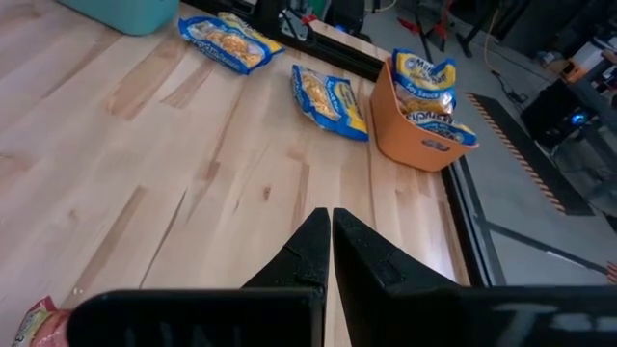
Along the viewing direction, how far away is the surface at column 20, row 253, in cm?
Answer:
It's 23.9 centimeters away.
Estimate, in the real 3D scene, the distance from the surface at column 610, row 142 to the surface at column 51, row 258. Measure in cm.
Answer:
Best guess: 403.7 centimeters.
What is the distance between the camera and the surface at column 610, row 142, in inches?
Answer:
113.9 inches.
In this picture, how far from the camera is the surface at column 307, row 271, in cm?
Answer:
Somewhere near 6.5 centimeters.
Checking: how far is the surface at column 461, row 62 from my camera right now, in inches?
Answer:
Approximately 151.7 inches.
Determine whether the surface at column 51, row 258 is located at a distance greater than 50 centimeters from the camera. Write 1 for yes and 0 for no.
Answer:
0
